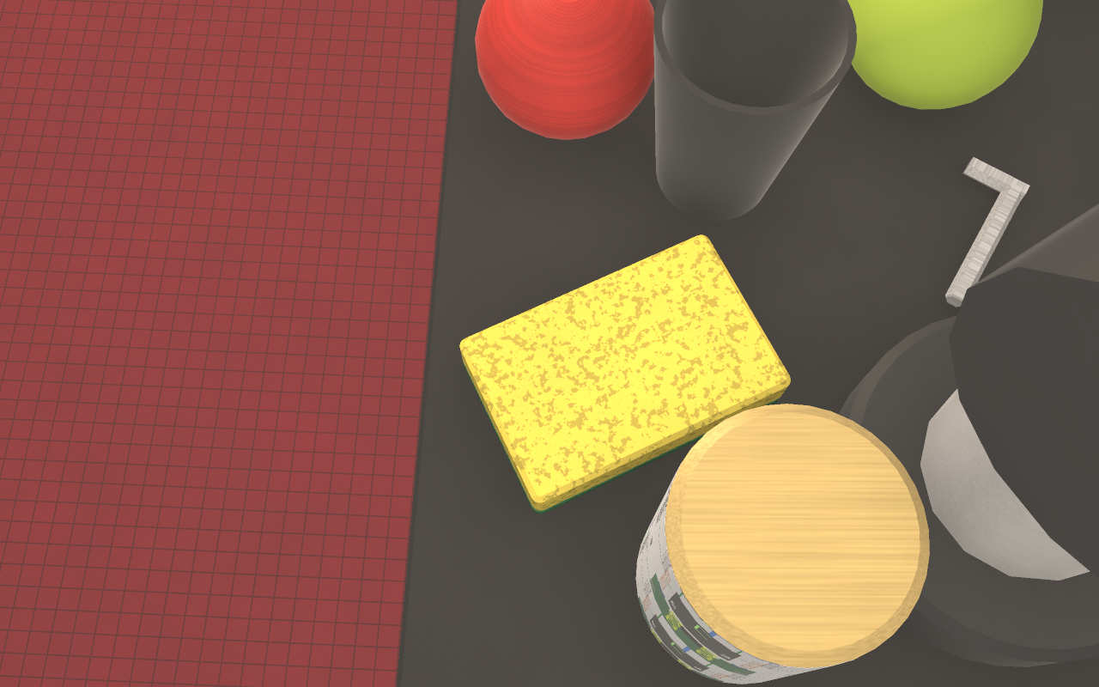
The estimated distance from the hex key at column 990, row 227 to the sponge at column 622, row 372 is 17.2 centimetres.
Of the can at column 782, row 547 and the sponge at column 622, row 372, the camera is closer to the can.
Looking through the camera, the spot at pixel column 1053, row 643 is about 35.2 centimetres away.
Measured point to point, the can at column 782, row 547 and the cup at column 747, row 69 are 21.7 centimetres apart.
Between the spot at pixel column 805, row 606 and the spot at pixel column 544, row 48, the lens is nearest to the spot at pixel column 805, row 606.
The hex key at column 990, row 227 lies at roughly 43.6 centimetres from the camera.
